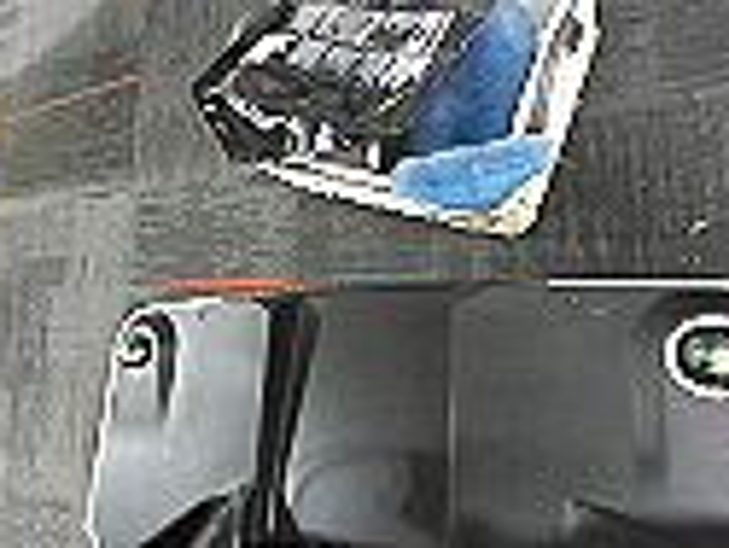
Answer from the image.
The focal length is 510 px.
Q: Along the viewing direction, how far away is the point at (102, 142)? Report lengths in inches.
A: 41.2
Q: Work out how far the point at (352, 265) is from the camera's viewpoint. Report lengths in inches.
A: 30.7
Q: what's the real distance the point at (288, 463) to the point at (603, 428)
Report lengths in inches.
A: 11.1
